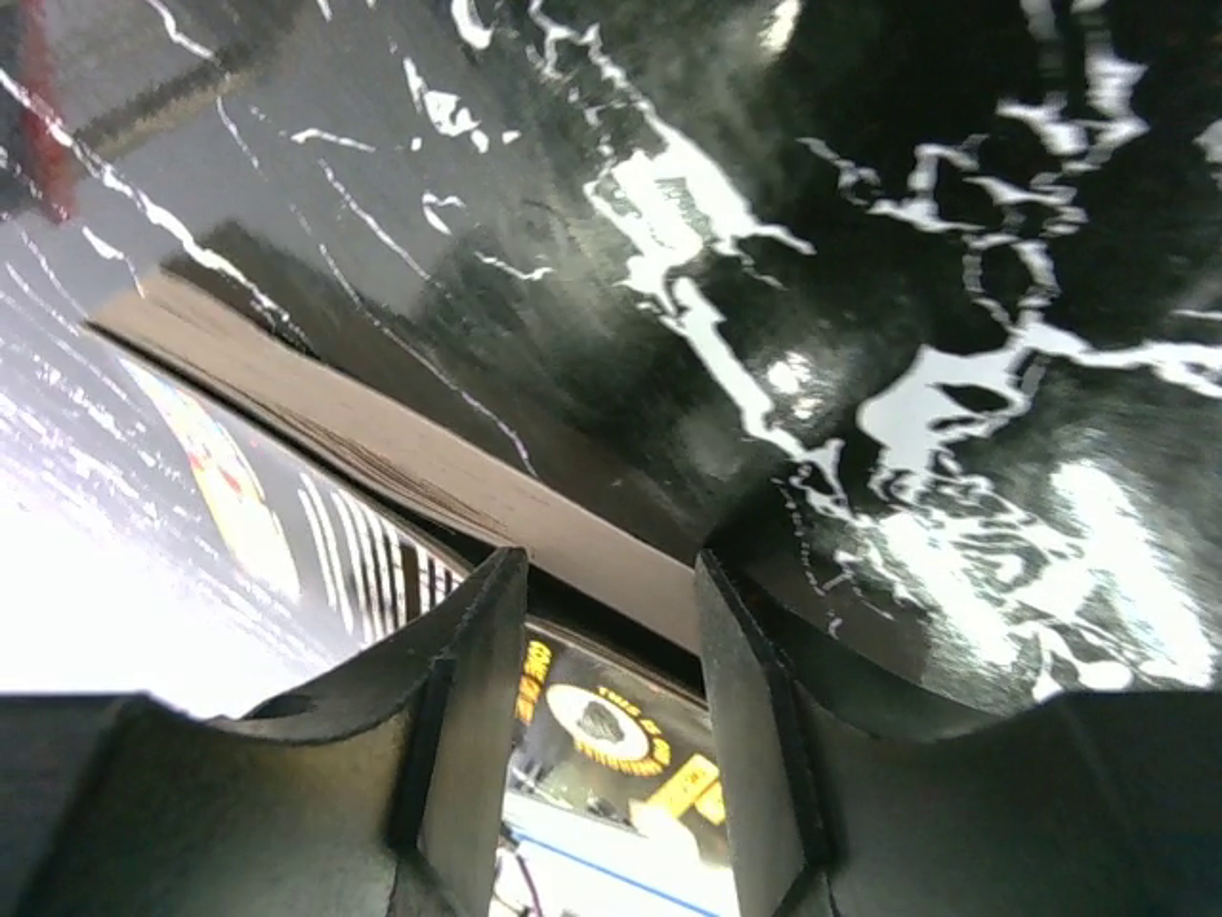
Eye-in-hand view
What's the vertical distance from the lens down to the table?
2.9 inches

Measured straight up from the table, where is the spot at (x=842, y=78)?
0.0 inches

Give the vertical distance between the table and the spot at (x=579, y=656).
0.7 inches

